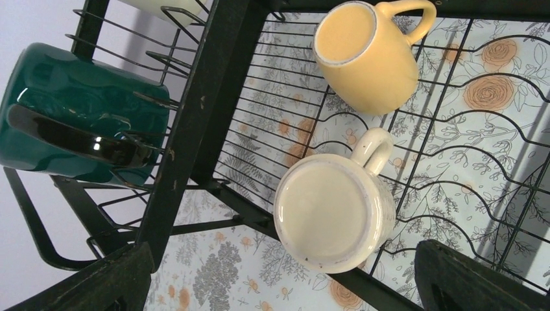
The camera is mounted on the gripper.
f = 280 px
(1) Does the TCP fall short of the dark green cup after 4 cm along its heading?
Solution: Yes
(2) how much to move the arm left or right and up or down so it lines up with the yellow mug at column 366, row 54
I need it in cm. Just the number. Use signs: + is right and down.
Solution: +6.6, -5.0
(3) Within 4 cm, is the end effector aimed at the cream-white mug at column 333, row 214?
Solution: No
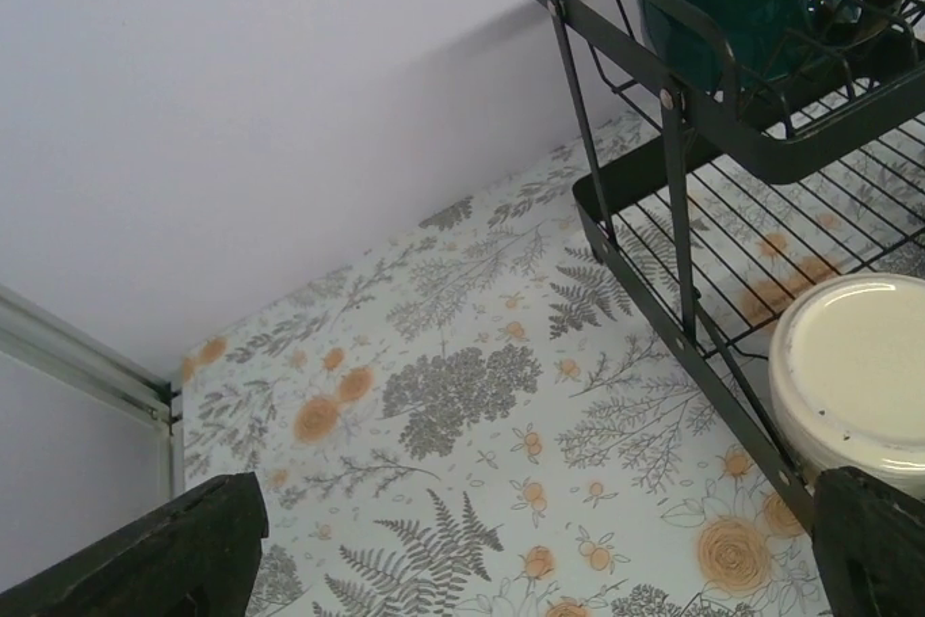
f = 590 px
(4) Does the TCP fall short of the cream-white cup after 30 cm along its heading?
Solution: No
